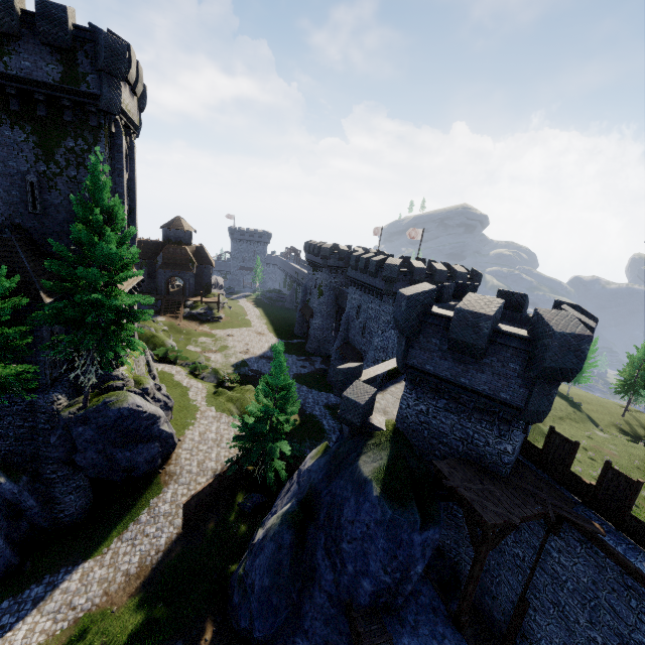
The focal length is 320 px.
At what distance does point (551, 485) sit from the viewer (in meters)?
12.7

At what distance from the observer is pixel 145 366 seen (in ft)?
94.0

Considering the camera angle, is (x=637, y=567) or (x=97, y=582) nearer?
(x=637, y=567)

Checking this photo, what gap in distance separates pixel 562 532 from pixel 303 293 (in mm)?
50650

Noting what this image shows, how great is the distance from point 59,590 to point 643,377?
2791 inches

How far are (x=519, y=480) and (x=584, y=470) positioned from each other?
27954 millimetres

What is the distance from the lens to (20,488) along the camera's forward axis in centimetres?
1778

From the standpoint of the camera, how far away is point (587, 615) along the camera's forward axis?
11.0 m

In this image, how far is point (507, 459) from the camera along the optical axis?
41.6ft

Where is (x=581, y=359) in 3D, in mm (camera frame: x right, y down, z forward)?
(8492, 1208, 10594)

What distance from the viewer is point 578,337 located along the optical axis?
10.4 meters

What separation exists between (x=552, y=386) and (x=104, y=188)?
68.3ft

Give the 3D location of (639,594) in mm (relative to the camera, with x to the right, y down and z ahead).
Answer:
(9567, 8198, 9734)

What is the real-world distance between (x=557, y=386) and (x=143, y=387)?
24869 mm

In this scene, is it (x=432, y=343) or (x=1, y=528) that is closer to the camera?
(x=432, y=343)

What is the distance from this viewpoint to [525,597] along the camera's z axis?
13102 mm

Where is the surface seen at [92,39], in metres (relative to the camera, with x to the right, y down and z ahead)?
(-12.27, -15.07, 17.19)

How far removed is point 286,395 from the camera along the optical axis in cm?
2188

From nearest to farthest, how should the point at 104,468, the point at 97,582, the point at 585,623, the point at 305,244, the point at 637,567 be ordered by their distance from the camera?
1. the point at 637,567
2. the point at 585,623
3. the point at 97,582
4. the point at 104,468
5. the point at 305,244

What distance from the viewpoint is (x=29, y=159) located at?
1834 cm

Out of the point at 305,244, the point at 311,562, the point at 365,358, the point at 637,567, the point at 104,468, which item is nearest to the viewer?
the point at 637,567

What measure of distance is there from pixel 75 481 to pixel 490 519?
2311cm

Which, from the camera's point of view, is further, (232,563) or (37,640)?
(232,563)
